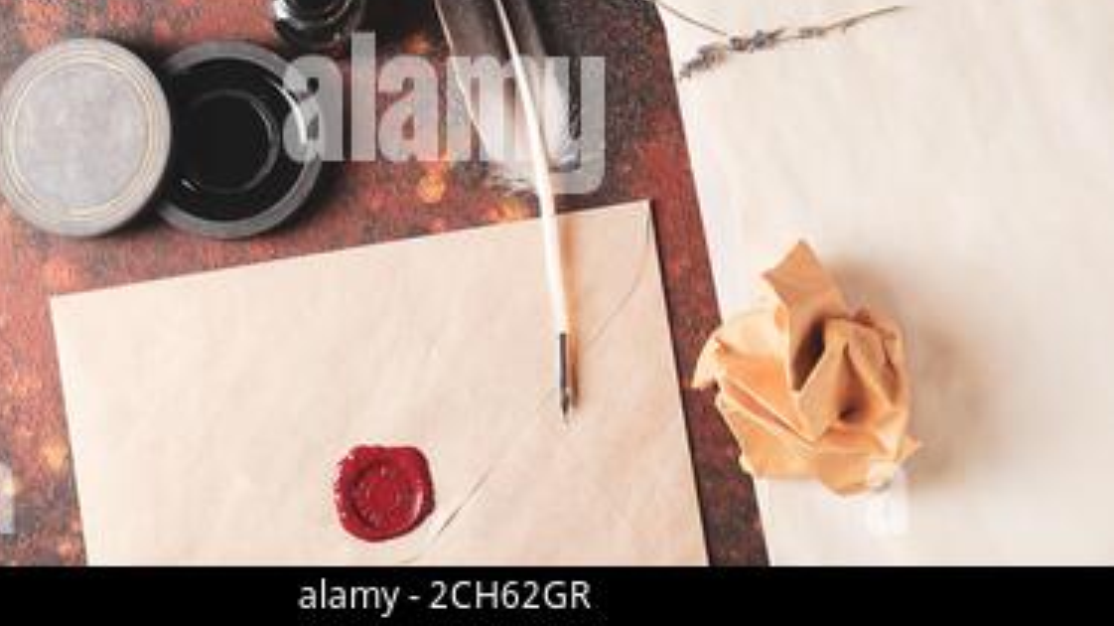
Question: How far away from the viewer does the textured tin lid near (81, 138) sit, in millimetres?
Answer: Approximately 618 millimetres

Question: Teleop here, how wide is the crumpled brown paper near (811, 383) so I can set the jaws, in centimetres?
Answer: Approximately 6.6 centimetres

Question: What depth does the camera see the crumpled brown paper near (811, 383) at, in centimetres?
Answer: Approximately 58.3 centimetres

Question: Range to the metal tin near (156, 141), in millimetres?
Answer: Approximately 614 millimetres

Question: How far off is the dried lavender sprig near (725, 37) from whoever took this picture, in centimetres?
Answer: Approximately 63.5 centimetres

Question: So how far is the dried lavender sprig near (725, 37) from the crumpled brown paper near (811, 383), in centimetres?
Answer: Approximately 11.0 centimetres

